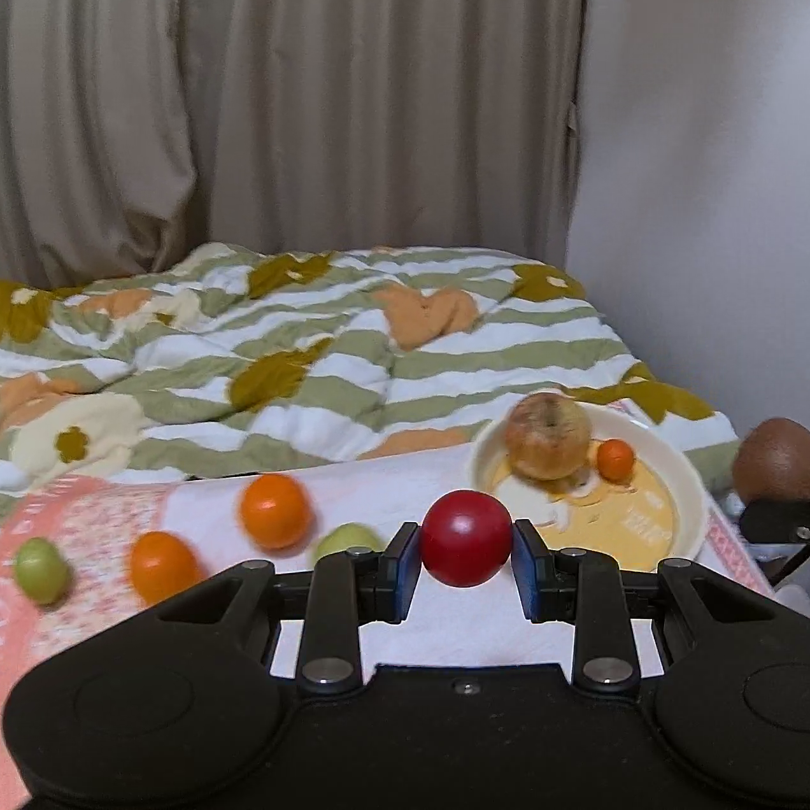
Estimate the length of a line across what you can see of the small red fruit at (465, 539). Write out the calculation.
Real size ≈ 3.0 cm
Opposite edges: (465, 490), (465, 586)
Size in pixels = 586 - 490 = 96 px
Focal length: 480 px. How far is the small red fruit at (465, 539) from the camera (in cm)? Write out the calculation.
Depth = focal length * real size / size in pixels = 480 * 3.0 / 96 = 15.0 cm
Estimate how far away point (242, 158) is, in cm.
106.0
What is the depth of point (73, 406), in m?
0.611
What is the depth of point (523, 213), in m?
1.427
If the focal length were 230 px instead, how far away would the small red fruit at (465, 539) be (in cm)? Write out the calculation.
Depth = focal length * real size / size in pixels = 230 * 3.0 / 96 = 7.2 cm
